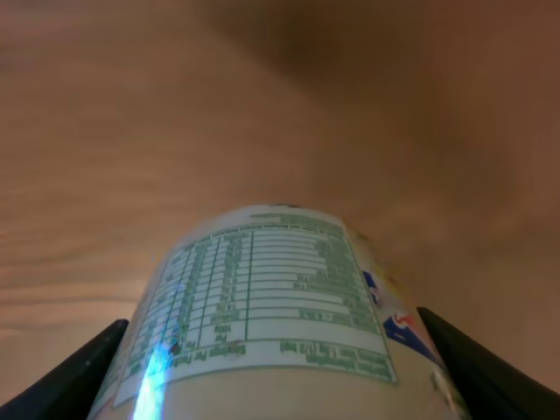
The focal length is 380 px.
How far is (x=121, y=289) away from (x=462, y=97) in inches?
11.77

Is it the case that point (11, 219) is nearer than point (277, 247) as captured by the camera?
No

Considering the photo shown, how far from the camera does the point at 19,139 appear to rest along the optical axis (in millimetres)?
270

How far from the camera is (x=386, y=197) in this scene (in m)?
0.295

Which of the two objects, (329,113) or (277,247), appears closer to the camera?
(277,247)

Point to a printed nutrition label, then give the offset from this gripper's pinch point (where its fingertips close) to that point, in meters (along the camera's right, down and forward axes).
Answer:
(266, 280), offset (0.002, -0.022, -0.026)

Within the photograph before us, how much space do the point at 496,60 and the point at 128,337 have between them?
322mm

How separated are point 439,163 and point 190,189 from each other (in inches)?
7.51

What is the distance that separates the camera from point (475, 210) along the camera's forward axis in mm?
301

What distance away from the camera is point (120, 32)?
268 millimetres

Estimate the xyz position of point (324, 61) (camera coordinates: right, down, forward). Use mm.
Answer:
(33, -110, 282)

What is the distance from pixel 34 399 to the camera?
0.059m

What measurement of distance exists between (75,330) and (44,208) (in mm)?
97

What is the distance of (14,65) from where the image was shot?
0.264 meters

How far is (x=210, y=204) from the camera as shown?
28.5 cm

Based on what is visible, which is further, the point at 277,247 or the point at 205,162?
the point at 205,162

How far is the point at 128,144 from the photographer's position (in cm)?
27.6

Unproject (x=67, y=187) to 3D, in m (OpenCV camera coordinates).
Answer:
(-0.160, -0.017, 0.275)
